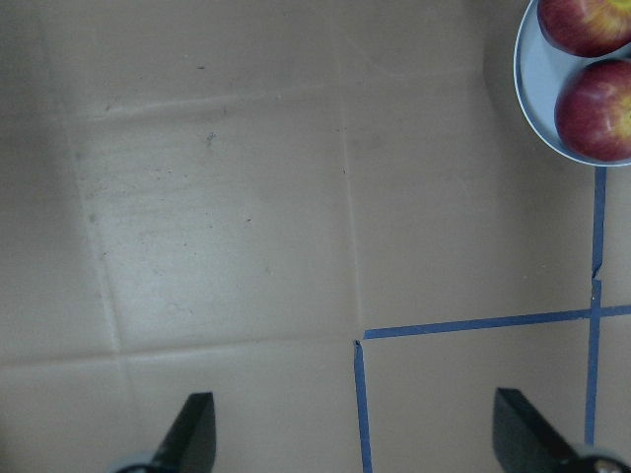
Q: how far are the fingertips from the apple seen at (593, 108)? approx 31.0 cm
